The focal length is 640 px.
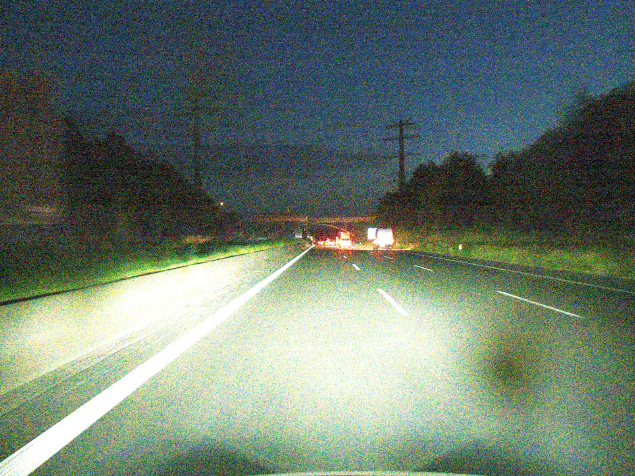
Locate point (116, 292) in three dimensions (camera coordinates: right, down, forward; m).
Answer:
(-3.16, 0.82, 10.24)

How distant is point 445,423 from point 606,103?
4625 cm

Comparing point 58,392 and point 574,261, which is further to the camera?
point 574,261

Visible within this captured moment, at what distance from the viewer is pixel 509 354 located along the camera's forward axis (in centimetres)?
861

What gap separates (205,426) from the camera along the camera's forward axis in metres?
5.34

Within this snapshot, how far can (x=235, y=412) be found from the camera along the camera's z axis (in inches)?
228

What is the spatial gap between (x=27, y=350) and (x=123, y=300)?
3.39 metres

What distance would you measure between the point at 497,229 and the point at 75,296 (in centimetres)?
5744

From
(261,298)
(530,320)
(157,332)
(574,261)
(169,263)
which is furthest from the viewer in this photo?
(574,261)

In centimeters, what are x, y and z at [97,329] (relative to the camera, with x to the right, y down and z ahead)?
(-307, 122, 908)

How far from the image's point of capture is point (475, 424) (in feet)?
17.7

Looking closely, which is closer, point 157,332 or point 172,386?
point 172,386

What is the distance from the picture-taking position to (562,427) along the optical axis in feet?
17.4

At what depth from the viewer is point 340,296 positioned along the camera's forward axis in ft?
56.2

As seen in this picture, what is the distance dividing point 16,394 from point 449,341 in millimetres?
5998

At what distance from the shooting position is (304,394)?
21.0 feet

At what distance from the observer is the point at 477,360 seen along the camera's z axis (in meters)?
8.13

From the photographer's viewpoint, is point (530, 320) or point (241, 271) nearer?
point (530, 320)

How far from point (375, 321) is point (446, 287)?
8630mm

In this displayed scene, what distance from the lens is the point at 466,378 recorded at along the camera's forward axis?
7.16 m

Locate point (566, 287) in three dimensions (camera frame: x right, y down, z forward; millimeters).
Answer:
(8022, 1515, 20318)

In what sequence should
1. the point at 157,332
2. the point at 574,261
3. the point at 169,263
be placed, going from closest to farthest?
the point at 157,332 < the point at 169,263 < the point at 574,261

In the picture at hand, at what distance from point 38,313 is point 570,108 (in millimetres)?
51474
